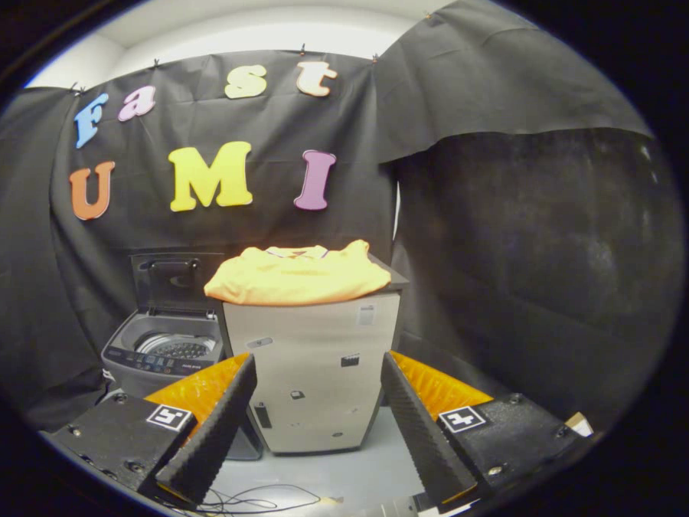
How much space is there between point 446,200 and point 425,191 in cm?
12.8

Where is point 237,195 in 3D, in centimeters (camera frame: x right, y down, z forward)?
(-42.9, -29.5, 90.6)

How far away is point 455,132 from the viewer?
0.551 metres

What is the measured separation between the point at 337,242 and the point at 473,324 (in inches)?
27.34

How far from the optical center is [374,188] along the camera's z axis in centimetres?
102.1

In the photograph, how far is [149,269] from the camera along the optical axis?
0.596 m

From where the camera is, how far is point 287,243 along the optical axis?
1.054 metres

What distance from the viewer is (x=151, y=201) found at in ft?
2.588

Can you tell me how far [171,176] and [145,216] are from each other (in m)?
0.234

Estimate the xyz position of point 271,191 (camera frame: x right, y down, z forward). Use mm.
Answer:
(-298, -318, 956)

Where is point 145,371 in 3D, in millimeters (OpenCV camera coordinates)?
(-445, 299, 357)

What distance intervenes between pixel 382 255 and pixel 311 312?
0.707 m

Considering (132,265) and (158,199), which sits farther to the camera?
(158,199)

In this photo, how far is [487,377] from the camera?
59.6 centimetres

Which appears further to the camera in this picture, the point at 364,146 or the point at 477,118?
the point at 364,146

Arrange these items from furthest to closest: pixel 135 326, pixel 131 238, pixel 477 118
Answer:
pixel 131 238 > pixel 135 326 > pixel 477 118

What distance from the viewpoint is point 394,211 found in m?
1.050

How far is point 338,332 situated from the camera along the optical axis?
470 millimetres

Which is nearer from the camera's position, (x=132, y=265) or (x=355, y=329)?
(x=355, y=329)

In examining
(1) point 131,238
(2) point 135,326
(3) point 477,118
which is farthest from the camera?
(1) point 131,238

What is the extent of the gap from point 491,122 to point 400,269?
0.794 meters

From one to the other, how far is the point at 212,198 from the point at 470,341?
1131 mm

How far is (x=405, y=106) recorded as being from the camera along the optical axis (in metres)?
0.729
